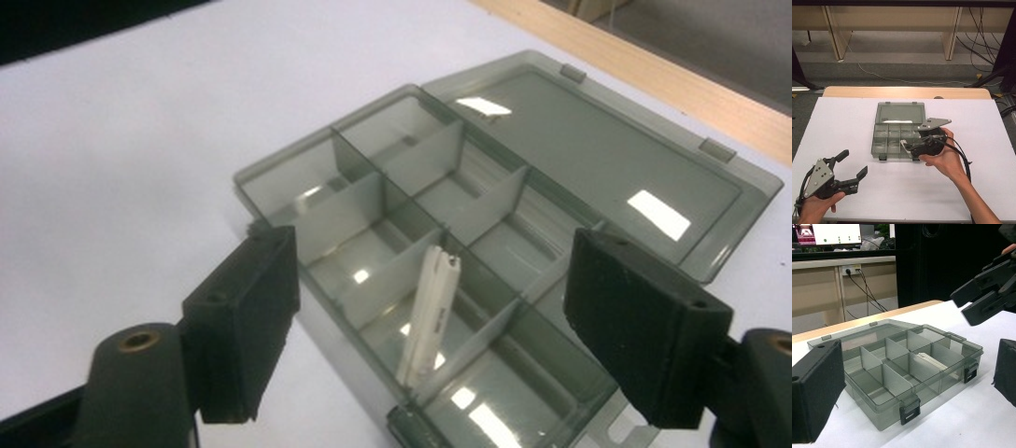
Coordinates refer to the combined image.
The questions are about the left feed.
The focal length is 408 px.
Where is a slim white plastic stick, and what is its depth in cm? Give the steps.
Pixel: (430, 312)
Edges: (412, 314), (447, 322)
Apparent span = √((447 - 412)² + (322 - 314)²) = 36 px
Physical span ≈ 1.6 cm
Depth = focal length × physical span / apparent span = 408 × 1.6 / 36 = 18.1 cm
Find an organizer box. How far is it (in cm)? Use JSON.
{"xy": [439, 243], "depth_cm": 20.0}
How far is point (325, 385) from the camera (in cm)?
19.2
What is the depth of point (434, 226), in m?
0.202
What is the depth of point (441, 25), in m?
0.384
